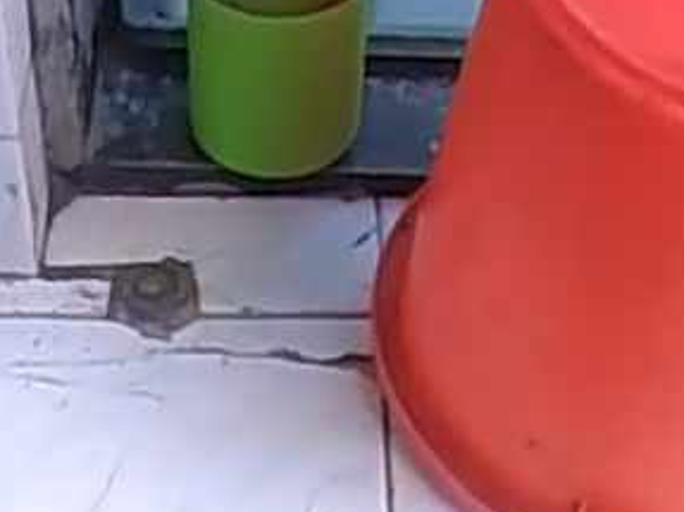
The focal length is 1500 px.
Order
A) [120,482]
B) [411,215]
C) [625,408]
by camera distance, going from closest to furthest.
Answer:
[625,408]
[120,482]
[411,215]

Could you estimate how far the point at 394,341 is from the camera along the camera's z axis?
0.575 meters

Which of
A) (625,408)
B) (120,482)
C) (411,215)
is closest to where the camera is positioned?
(625,408)

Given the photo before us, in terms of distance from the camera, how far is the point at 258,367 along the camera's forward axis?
1.885 ft

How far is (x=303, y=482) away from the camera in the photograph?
0.536 m

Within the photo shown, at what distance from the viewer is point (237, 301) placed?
59.2 centimetres

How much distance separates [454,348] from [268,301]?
3.72 inches

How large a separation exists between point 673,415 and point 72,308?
0.243 metres

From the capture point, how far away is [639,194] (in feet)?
1.375

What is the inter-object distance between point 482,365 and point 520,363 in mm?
23

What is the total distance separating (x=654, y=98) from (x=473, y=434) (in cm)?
16.7

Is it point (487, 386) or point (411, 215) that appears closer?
point (487, 386)

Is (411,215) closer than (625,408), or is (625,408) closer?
(625,408)

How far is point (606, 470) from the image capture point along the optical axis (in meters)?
0.488

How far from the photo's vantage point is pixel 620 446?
480mm

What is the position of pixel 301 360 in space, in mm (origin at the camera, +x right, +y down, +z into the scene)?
(-16, 40, 578)

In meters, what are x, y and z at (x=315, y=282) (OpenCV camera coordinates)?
(-0.011, 0.010, 0.600)

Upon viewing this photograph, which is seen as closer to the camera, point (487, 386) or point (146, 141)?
point (487, 386)

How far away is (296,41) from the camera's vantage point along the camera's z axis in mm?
576

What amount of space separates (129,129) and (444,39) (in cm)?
14.9

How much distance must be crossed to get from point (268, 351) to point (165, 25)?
0.562 ft

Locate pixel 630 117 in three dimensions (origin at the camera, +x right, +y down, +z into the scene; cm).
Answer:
(7.8, -3.8, 40.6)

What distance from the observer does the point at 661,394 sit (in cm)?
46.1
